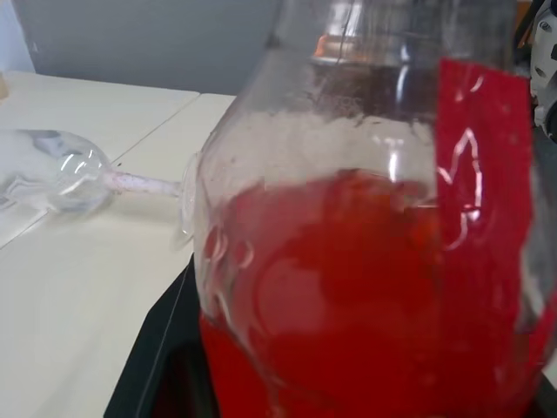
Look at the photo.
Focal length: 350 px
**Question:** Distance of the spot at (4, 102) from the lens in mm?
**Answer:** 539

**Question:** Find the real distance, not the image one, between the spot at (143, 350) and the spot at (85, 188). (Unit: mm)
**Answer:** 231

**Question:** Estimate, in the real 3D scene, the distance from the spot at (10, 277) to the spot at (4, 102). (Unit: mm)
**Answer:** 442

